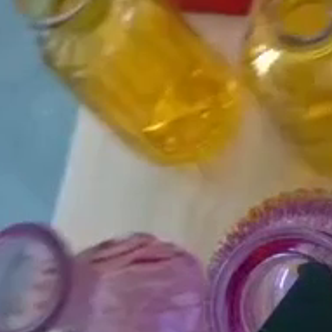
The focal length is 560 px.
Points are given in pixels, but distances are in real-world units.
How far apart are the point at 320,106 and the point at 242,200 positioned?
0.088 meters

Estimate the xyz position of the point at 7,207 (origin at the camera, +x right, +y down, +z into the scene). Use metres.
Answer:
(-0.405, 0.114, 1.638)

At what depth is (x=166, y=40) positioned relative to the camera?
9.37 inches

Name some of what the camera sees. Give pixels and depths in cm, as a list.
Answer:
- pink vase [66,301]: 20.1 cm

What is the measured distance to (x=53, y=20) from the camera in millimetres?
216

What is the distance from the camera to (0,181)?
1677mm

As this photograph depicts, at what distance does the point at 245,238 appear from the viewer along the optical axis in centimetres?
11.9

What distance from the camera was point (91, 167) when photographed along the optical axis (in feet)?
1.062

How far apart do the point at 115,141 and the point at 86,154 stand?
1.8 centimetres

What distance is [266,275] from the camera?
0.379ft

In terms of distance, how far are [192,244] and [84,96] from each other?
8.9 centimetres

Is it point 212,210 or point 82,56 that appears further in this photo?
point 212,210

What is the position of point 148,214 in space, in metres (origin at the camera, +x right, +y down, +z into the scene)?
(-0.007, 0.025, 0.298)

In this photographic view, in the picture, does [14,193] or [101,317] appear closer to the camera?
[101,317]

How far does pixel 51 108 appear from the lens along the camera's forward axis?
168.5 cm

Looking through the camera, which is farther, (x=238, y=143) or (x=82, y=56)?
(x=238, y=143)

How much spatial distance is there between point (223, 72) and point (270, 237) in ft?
0.576

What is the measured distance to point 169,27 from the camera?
0.786 feet
